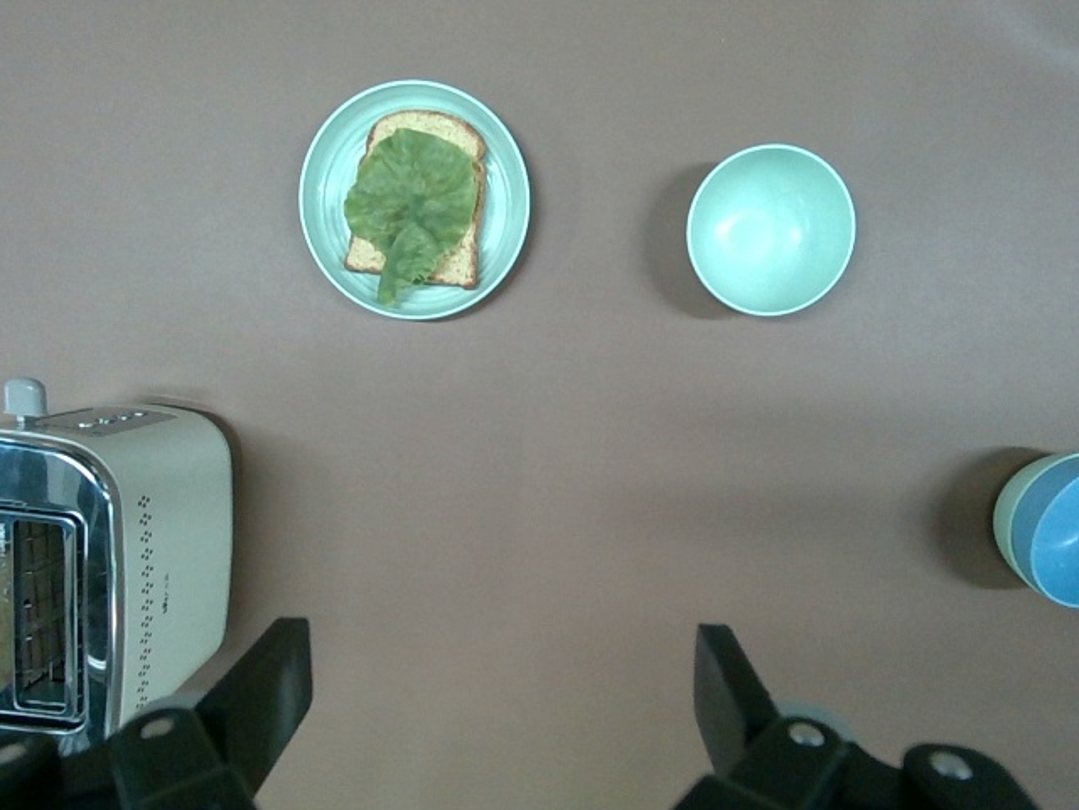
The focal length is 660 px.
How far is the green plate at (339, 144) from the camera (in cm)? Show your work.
True size ≈ 19.9 cm
Opposite edges: (414, 81), (414, 319)
Size in pixels = 319 - 81 = 238 px
Distance = focal length · true size / size in pixels = 660 · 19.9 / 238 = 55.2 cm
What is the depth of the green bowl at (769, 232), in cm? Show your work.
True size ≈ 13.6 cm
Opposite edges: (771, 144), (771, 314)
Size in pixels = 314 - 144 = 170 px
Distance = focal length · true size / size in pixels = 660 · 13.6 / 170 = 52.8 cm
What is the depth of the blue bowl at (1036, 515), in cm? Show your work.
True size ≈ 10.7 cm
Opposite edges: (1036, 463), (1036, 589)
Size in pixels = 589 - 463 = 126 px
Distance = focal length · true size / size in pixels = 660 · 10.7 / 126 = 56.0 cm
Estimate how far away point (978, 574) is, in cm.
61.1
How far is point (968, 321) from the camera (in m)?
0.58
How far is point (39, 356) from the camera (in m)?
0.61
